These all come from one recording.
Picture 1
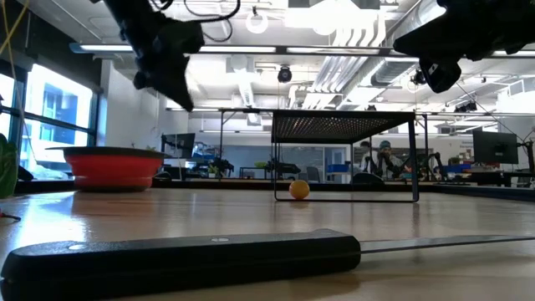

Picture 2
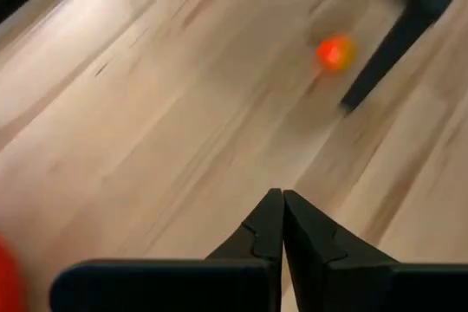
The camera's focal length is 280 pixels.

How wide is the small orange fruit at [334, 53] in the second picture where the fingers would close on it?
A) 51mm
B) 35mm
B) 35mm
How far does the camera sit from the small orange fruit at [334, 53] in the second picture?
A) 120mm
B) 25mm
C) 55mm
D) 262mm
D) 262mm
